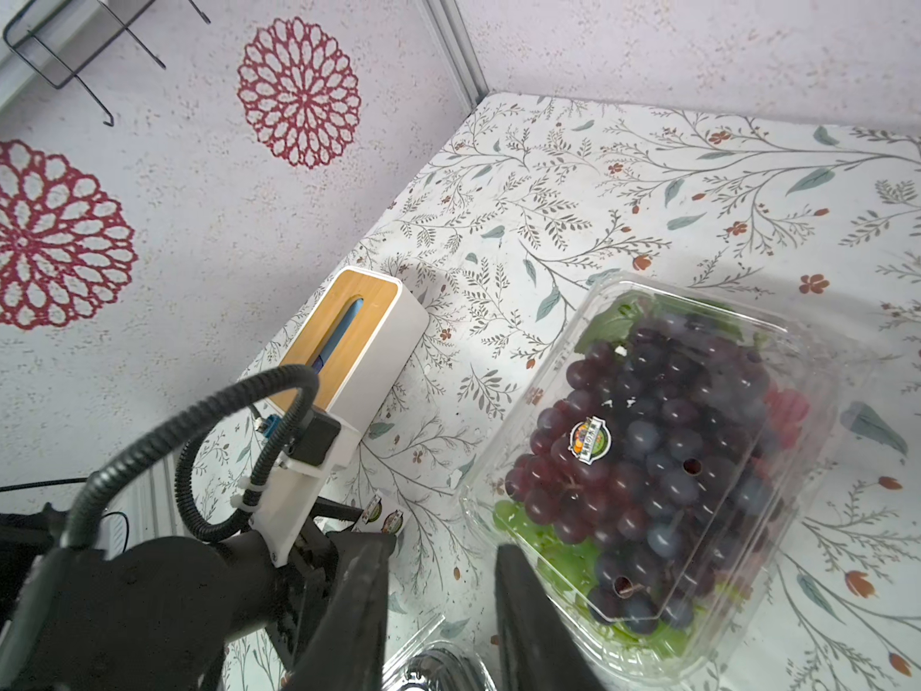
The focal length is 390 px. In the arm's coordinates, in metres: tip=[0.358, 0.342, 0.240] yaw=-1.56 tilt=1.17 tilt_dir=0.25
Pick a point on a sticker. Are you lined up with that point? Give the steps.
Sticker: pixel (588, 445)
Going straight down, the gripper lands at: (596, 623)
Gap right in the picture: about 0.023 m (as if seen from straight overhead; perspective puts the point's pixel left of the landing spot)
Gap up in the picture: about 0.074 m
Picture right, in the arm's axes = (cos(yaw), sin(yaw)) = (cos(-1.56), sin(-1.56)) = (0.011, -1.000)
Picture up, in the arm's axes = (-sin(yaw), cos(yaw)) = (1.000, 0.011)
Move = gap right * picture right + gap up * picture up = 0.023 * (0.011, -1.000) + 0.074 * (1.000, 0.011) = (0.074, -0.022) m
Target = tip + move = (0.358, 0.342) + (0.074, -0.022) = (0.432, 0.320) m
Distance to move = sqrt(0.074^2 + (-0.022)^2) = 0.077 m
Lined up (within 0.02 m)? 0.077 >= 0.02, so no
